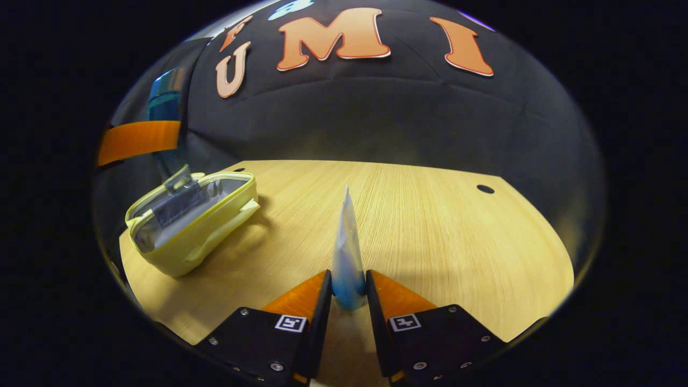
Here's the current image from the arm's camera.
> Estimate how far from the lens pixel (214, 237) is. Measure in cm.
Maybe 19.6 cm.
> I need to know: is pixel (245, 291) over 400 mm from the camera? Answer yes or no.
No.
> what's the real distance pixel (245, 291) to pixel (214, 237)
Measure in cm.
It comes to 10.3 cm.
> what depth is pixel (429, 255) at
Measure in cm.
Around 20.2 cm.
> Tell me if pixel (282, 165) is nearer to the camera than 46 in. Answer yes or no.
Yes.
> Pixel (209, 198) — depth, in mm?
That's 338 mm.
